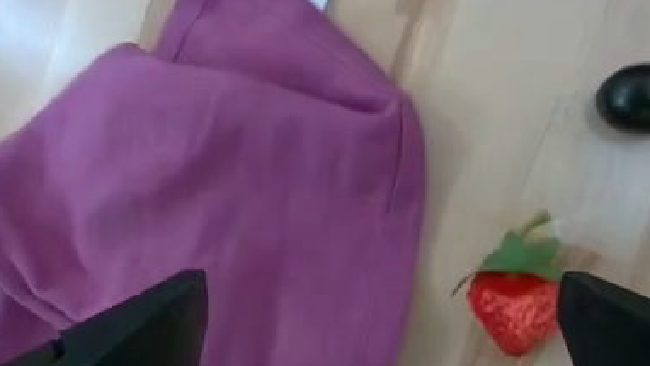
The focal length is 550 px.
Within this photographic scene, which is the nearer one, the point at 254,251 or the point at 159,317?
the point at 159,317

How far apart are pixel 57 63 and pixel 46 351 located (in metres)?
0.24

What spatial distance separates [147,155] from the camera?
0.23 meters

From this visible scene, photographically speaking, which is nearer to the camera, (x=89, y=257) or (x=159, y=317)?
(x=159, y=317)

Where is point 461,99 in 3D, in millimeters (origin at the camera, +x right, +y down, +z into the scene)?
(55, -34, 222)

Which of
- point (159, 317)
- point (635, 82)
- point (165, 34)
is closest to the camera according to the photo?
point (159, 317)

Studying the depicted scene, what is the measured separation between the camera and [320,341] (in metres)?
0.21

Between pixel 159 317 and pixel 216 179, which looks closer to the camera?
pixel 159 317

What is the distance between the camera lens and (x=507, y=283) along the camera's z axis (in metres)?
0.19

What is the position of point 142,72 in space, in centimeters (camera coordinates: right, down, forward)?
(-7.6, -4.6, 23.1)

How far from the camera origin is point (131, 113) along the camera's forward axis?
233 millimetres

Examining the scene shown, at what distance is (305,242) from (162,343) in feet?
0.45

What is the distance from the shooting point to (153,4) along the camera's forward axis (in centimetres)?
26.4

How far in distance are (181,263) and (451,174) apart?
11.3cm

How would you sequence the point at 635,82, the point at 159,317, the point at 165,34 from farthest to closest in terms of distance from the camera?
the point at 165,34, the point at 635,82, the point at 159,317

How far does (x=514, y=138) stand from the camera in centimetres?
21.6

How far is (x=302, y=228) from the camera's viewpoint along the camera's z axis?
0.22m

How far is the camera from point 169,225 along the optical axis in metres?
0.22

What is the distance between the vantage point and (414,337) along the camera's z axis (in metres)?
0.22

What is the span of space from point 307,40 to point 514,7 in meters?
0.09

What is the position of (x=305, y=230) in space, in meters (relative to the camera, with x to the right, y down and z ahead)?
(-0.008, 0.019, 0.220)

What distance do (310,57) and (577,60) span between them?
4.15 inches

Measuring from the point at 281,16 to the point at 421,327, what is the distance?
143mm
